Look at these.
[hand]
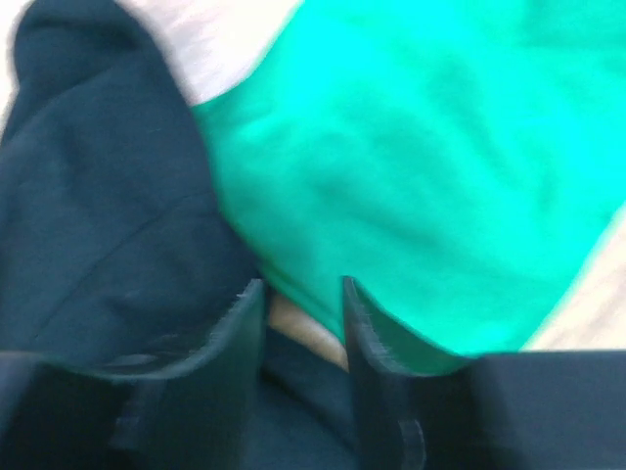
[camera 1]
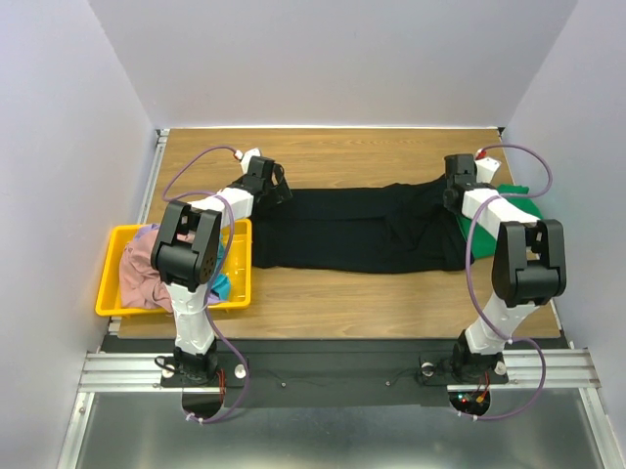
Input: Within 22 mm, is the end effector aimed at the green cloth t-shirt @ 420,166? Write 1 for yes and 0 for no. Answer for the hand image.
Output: 0
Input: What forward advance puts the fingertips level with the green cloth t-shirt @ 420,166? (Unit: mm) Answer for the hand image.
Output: About 57 mm.
